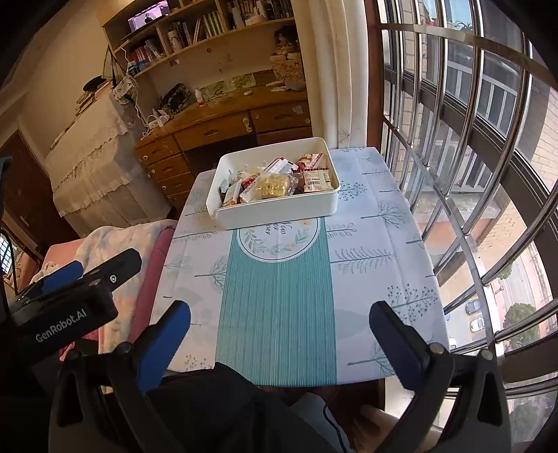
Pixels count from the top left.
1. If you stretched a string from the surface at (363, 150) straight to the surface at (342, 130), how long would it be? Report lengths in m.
The distance is about 0.104 metres.
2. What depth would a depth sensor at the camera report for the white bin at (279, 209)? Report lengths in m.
Close to 0.477 metres.
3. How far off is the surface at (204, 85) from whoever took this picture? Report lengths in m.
Its depth is about 1.233 metres.
